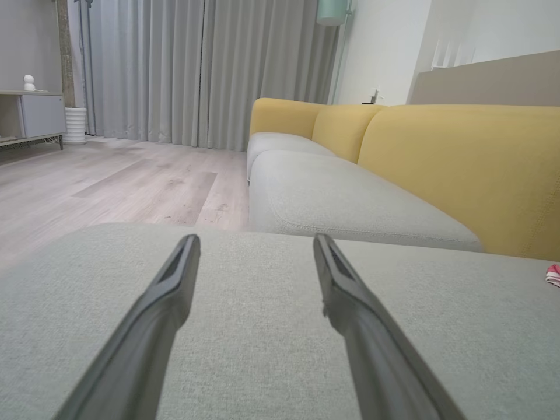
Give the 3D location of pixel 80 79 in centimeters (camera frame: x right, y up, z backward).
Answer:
(-239.2, 158.0, -322.0)

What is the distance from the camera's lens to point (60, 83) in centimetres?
271.3

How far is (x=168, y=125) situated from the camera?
3.549m

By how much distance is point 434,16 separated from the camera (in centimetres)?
171.6

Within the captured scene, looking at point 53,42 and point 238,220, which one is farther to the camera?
point 53,42

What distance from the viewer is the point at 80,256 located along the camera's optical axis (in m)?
0.342

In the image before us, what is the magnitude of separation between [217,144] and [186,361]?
3698 millimetres

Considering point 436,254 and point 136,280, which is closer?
point 136,280

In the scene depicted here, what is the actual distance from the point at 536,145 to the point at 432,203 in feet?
1.148

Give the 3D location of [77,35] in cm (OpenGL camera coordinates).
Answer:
(-233.7, 203.7, -309.9)

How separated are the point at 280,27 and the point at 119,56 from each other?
1927mm

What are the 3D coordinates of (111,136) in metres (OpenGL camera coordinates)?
(-2.160, 0.946, -3.498)

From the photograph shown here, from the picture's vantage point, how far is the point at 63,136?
8.749ft

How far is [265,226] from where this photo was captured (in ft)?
2.388

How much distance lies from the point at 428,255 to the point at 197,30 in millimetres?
3721

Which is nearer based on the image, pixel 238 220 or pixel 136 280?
pixel 136 280

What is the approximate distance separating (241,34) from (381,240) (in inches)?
136.73

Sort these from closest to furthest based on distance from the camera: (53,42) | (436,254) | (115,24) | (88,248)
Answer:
(88,248), (436,254), (53,42), (115,24)

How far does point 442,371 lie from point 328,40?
12.863 ft

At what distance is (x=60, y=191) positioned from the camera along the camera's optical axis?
152.5cm

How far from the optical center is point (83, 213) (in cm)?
128.7

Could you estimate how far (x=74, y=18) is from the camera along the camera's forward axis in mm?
3041

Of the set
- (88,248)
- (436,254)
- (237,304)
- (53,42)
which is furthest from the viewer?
(53,42)
